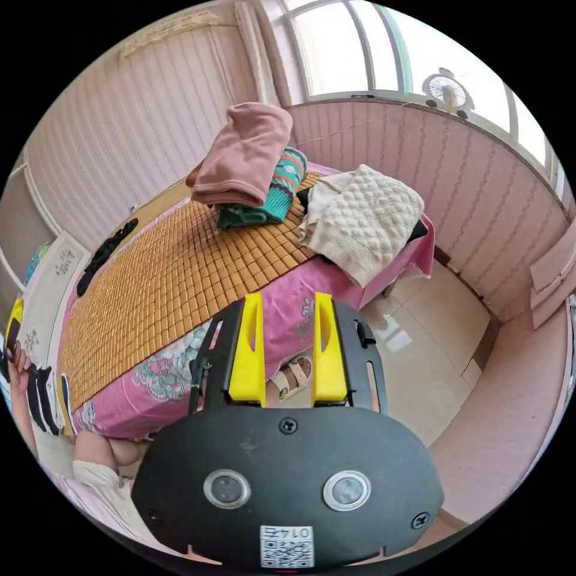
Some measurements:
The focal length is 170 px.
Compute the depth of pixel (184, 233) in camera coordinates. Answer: 567 millimeters.
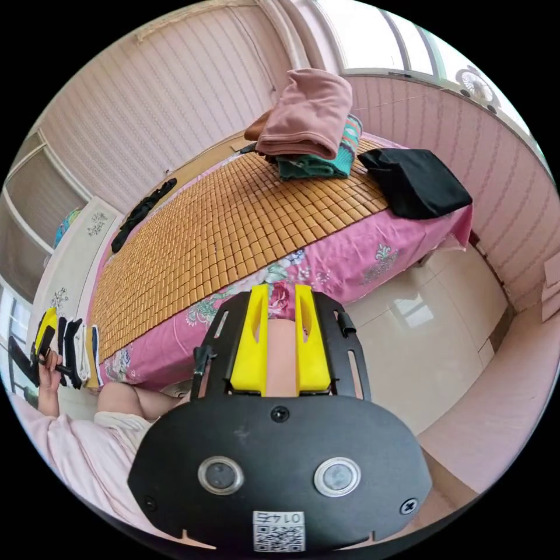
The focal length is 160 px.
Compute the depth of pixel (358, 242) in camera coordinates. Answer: 303 millimeters.
